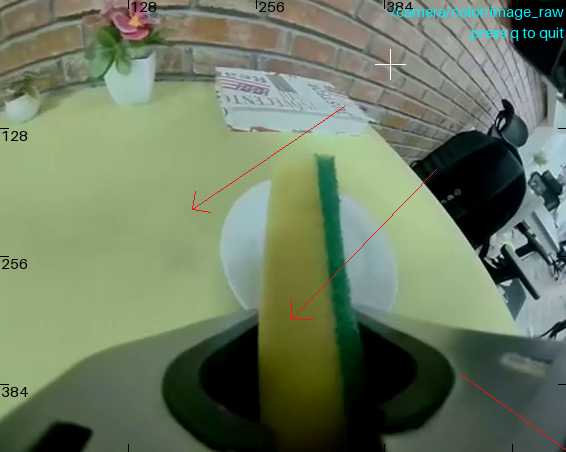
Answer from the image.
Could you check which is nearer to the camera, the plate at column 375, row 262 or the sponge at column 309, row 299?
the sponge
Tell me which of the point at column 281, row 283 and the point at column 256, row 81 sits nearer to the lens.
the point at column 281, row 283
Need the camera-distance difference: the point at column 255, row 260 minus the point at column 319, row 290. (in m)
about 0.066m
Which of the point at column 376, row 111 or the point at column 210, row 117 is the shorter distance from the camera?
the point at column 210, row 117
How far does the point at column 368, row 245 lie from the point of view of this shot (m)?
about 0.177m
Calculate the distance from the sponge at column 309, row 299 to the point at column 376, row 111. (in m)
about 0.609m
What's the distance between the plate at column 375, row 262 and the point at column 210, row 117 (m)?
about 0.271m
